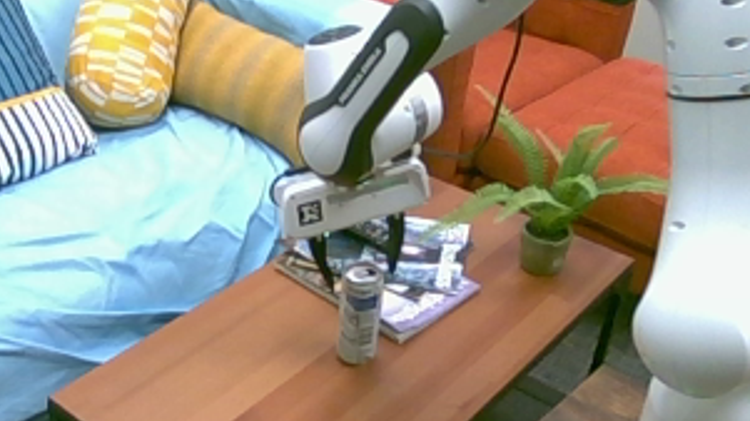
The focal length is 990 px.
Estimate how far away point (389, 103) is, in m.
0.989
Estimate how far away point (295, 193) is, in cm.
123.1
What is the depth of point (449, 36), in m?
0.928
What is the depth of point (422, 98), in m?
1.096
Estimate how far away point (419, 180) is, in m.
1.263
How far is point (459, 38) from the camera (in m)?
0.932
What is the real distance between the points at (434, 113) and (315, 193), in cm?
19.4
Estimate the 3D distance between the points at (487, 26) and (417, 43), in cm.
6.6
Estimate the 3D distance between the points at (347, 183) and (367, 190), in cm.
18.0
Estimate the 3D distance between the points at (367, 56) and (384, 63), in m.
0.021
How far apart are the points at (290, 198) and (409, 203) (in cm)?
16.3
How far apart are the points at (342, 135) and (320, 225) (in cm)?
23.6
